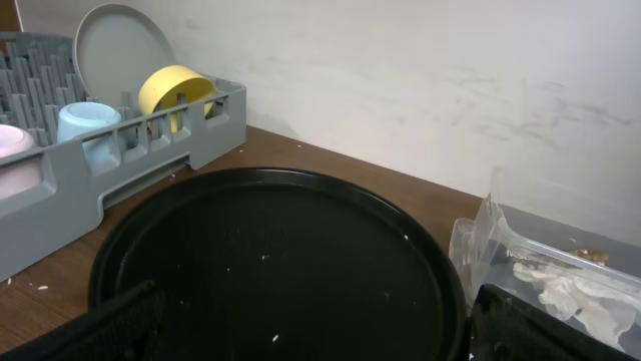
[request] lateral offset of the pink cup @ x=21, y=176 from the gripper fingers? [cm]
[reply] 25.8 centimeters to the left.
[request] How far is the pink cup @ x=21, y=176 in front of your fingers, counting only the direction they point? [cm]
[reply] ~18.1 centimeters.
[request] left or right for the light-blue cup @ x=83, y=116
[reply] Left.
[request] Along the line the hand is pointing, how far ahead of the fingertips does the light-blue cup @ x=83, y=116 lie? [cm]
[reply] ~27.1 centimeters.
